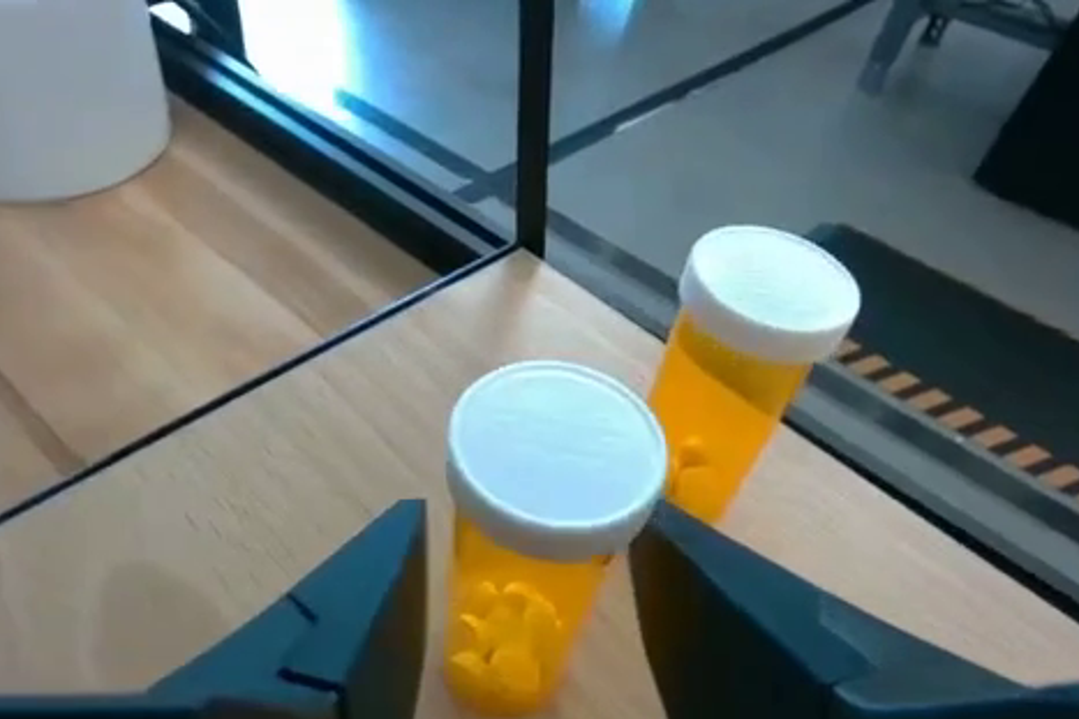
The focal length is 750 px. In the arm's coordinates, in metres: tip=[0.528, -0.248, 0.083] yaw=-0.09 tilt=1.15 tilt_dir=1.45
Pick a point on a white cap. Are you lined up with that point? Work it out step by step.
White cap: at (527, 544)
Going straight down, the gripper lands at: (555, 549)
Error right in the image ≈ -0.007 m
Error up in the image ≈ -0.015 m
Image right, in the arm's axes = (cos(yaw), sin(yaw)) = (cos(-0.09), sin(-0.09)) = (0.996, -0.090)
Image up, in the arm's axes = (-sin(yaw), cos(yaw)) = (0.090, 0.996)
Move = error right * image right + error up * image up = -0.007 * (0.996, -0.090) + (-0.015) * (0.090, 0.996) = (-0.008, -0.014) m
Goal = tip + move = (0.528, -0.248) + (-0.008, -0.014) = (0.520, -0.262) m
Distance to move = sqrt((-0.008)^2 + (-0.014)^2) = 0.016 m
Lined up (within 0.02 m)? 0.016 < 0.02, so yes
